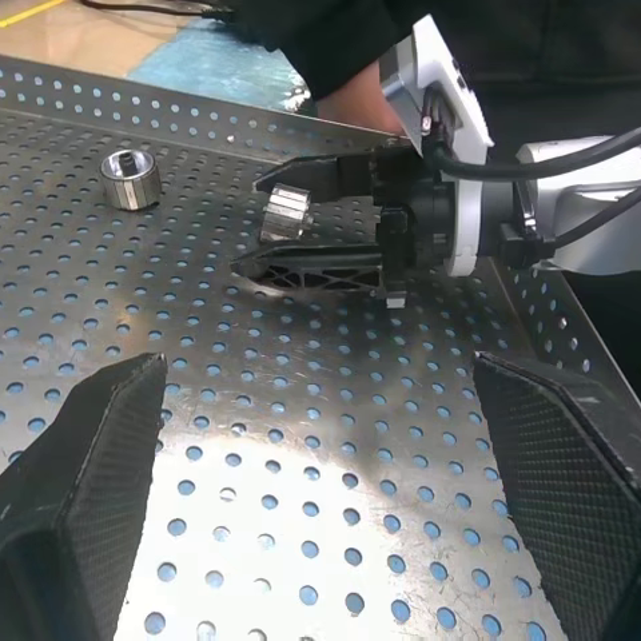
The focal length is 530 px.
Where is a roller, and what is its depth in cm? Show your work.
Position in the image: (289, 212)
Endpoints: (263, 212), (309, 218)
Apparent size = √((309 - 263)² + (218 - 212)²) = 46 px
Physical size ≈ 2.6 cm
Depth = focal length × physical size / apparent size = 530 × 2.6 / 46 = 30.0 cm
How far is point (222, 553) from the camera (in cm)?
16.7
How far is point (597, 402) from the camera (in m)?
0.073
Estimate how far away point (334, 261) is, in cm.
25.4
